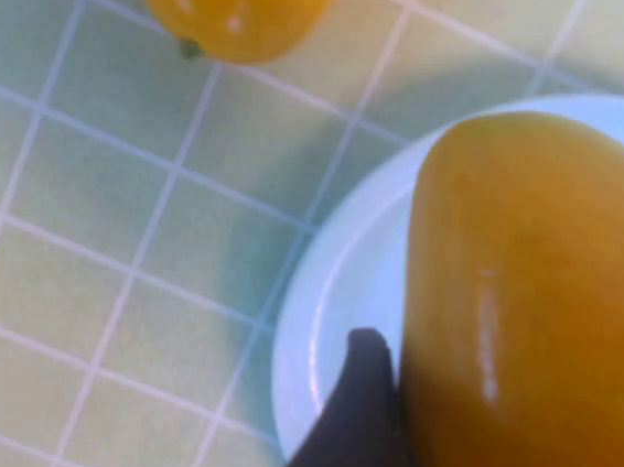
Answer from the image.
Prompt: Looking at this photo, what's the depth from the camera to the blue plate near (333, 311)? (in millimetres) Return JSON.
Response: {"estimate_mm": 235}

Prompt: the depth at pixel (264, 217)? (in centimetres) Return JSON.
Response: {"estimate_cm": 23.7}

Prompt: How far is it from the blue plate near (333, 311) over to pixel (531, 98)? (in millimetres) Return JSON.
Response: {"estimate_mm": 98}

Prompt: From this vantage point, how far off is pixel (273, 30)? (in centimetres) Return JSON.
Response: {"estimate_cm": 18.8}

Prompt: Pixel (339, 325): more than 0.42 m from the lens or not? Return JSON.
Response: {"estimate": false}

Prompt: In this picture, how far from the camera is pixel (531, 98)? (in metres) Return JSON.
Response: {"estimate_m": 0.223}

